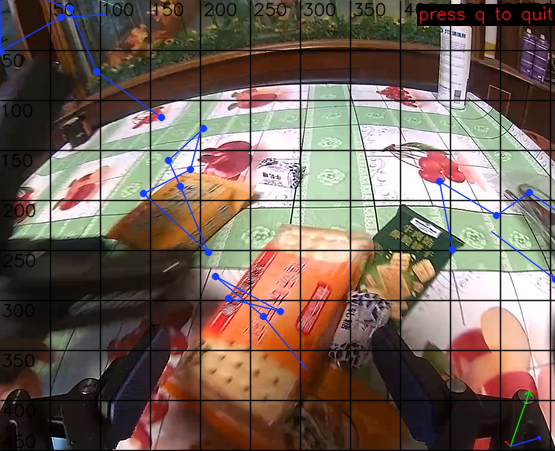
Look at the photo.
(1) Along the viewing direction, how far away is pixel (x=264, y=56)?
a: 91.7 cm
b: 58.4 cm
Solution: a: 91.7 cm
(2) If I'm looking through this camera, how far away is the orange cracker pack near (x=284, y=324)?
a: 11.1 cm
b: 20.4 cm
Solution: a: 11.1 cm
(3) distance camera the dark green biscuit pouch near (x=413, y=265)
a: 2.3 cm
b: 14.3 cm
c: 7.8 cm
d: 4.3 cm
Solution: b: 14.3 cm
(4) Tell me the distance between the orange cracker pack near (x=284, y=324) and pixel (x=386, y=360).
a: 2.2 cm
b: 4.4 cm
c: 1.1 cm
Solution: b: 4.4 cm
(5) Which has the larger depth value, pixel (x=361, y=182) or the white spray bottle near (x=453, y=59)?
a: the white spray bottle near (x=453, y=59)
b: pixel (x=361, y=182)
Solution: a: the white spray bottle near (x=453, y=59)
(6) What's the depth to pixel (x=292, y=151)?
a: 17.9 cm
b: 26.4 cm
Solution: b: 26.4 cm
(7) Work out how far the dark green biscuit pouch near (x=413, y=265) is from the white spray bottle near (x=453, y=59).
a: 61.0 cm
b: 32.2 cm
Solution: b: 32.2 cm
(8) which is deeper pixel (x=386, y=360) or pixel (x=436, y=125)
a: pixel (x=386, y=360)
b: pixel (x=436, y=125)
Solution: b: pixel (x=436, y=125)
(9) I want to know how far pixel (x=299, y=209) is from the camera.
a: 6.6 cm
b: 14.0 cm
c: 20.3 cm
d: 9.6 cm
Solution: c: 20.3 cm
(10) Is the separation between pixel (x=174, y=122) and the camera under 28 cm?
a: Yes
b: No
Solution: b: No
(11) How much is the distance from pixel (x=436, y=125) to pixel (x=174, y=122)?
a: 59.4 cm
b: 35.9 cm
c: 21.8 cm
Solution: b: 35.9 cm
